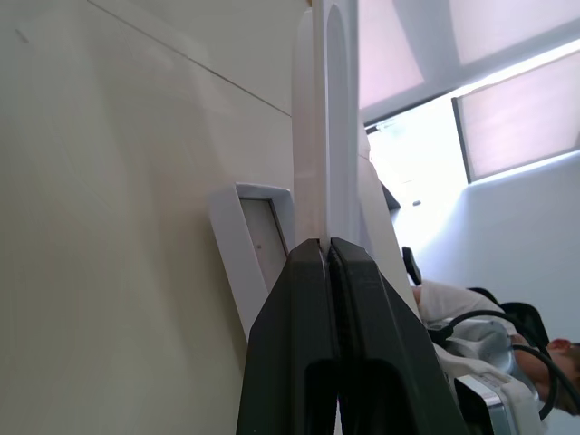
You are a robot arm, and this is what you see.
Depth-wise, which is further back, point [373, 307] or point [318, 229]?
point [318, 229]

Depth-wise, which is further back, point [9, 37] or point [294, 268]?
point [9, 37]

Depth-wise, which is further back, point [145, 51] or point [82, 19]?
point [145, 51]

